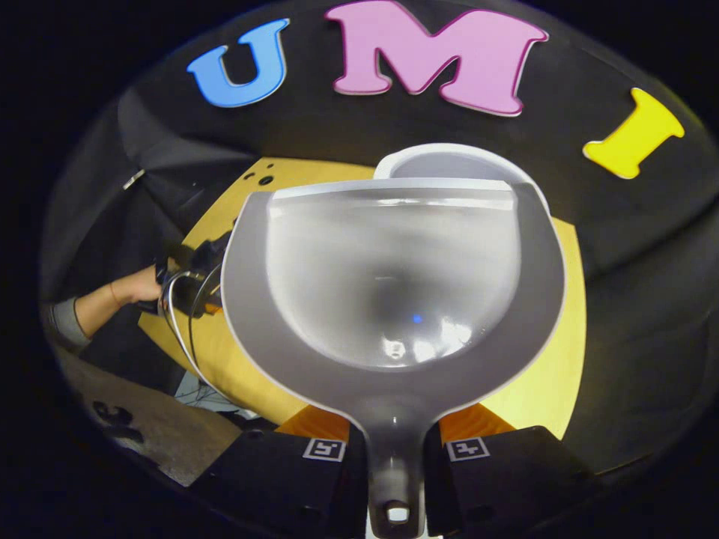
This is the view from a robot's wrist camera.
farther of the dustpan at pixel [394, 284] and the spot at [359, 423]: the dustpan at pixel [394, 284]
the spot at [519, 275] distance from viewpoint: 13.4 cm
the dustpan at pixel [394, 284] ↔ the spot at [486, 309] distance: 6.4 cm
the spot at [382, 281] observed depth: 15.6 cm
